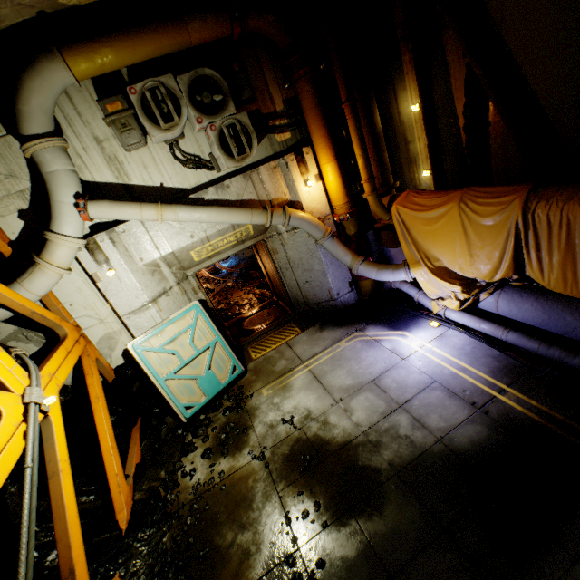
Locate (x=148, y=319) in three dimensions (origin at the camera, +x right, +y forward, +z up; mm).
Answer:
(-2950, 6031, -613)

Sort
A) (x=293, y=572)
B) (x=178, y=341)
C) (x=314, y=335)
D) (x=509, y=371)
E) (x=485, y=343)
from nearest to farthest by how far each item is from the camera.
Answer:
(x=293, y=572) → (x=509, y=371) → (x=485, y=343) → (x=178, y=341) → (x=314, y=335)

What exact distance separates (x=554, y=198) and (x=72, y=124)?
7.54 m

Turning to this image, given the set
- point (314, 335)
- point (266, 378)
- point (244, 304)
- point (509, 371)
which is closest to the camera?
point (509, 371)

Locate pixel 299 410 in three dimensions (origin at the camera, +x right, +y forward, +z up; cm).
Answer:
(17, 532, -220)

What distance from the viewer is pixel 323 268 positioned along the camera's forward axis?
287 inches

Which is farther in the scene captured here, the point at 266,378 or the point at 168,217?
the point at 266,378

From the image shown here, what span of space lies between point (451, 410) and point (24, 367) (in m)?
7.86

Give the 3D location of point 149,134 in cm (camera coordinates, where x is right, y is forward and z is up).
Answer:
(-245, 507, 272)

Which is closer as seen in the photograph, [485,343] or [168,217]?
[485,343]

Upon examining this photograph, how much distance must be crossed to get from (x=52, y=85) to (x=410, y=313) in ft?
25.0

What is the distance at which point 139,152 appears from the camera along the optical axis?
18.3 feet

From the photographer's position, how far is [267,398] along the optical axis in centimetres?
589

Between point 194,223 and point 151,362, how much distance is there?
2.93 m

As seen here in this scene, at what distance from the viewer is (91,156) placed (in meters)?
5.33

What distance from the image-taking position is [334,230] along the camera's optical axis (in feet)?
23.3

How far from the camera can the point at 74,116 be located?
510cm

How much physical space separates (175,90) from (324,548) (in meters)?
7.09

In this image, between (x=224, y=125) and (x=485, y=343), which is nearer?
(x=485, y=343)

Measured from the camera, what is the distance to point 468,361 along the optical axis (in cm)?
489

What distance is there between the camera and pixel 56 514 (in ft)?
11.3

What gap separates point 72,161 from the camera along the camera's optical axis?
490 cm

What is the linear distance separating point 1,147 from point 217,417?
6120 mm
